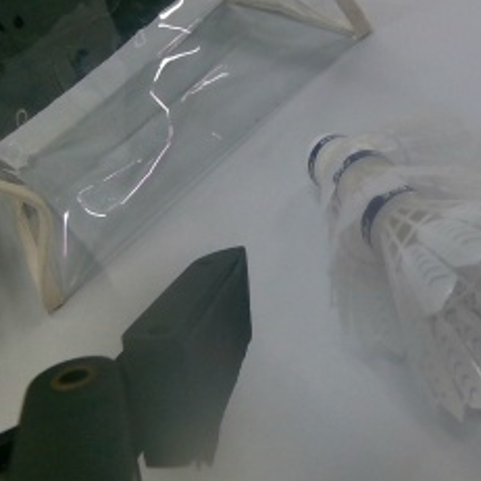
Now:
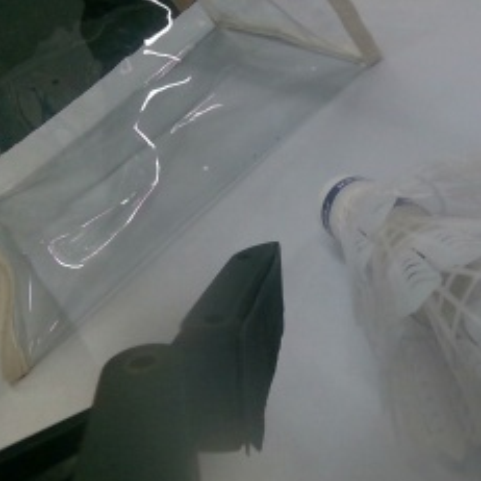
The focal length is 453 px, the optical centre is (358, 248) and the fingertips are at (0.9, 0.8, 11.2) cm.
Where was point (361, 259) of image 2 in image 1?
[335, 204]
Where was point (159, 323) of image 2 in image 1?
[174, 264]
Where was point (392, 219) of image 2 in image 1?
[360, 170]
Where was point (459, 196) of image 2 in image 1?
[418, 149]
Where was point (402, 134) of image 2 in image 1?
[384, 99]
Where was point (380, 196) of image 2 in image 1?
[352, 150]
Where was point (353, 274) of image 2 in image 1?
[330, 216]
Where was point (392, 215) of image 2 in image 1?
[360, 167]
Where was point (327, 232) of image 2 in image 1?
[313, 181]
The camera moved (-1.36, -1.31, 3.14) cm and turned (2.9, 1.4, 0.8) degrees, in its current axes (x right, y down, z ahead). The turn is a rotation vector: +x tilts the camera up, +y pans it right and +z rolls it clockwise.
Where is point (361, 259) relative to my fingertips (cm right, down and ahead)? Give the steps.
Same point in image 1: (335, 204)
Lens distortion: small
Corrected for the turn = (335, 204) rotated by (-2.9, -1.4, -0.8) degrees = (324, 227)
Shift in x = 324 - 361 = -37 px
Pixels from centre = 324 - 358 = -34 px
Depth = (focal length · move right - pixels from centre · move ahead) / shift = (453 · (-1.36) - (-34) · 3.14) / (-37) = (-616.08 - (-106.76)) / (-37) = -509.32 / (-37) = 13.8 cm
Right of the camera = (x - centre x) · depth / focal length = (361 - 358) · 13.8 / 453 = 0.1 cm
Down from the camera = (y - centre y) · depth / focal length = (259 - 248) · 13.8 / 453 = 0.3 cm
From the fingertips = (right, down, depth) - fingertips = (0.1, 0.3, 13.8) - (0.9, 0.8, 11.2) = (-0.8, -0.5, 2.6) cm
Would the fingertips close on that exact spot? no
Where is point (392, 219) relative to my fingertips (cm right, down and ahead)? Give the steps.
Same point in image 1: (360, 170)
Lens distortion: small
Corrected for the turn = (360, 170) rotated by (-2.9, -1.4, -0.8) degrees = (348, 193)
Shift in x = 348 - 392 = -44 px
Pixels from centre = 348 - 358 = -10 px
Depth = (focal length · move right - pixels from centre · move ahead) / shift = (453 · (-1.36) - (-10) · 3.14) / (-44) = (-616.08 - (-31.4)) / (-44) = -584.68 / (-44) = 13.3 cm
Right of the camera = (x - centre x) · depth / focal length = (392 - 358) · 13.3 / 453 = 1.0 cm
Down from the camera = (y - centre y) · depth / focal length = (219 - 248) · 13.3 / 453 = -0.9 cm
From the fingertips = (right, down, depth) - fingertips = (1.0, -0.9, 13.3) - (0.9, 0.8, 11.2) = (0.1, -1.7, 2.1) cm
Would the fingertips close on that exact spot? no
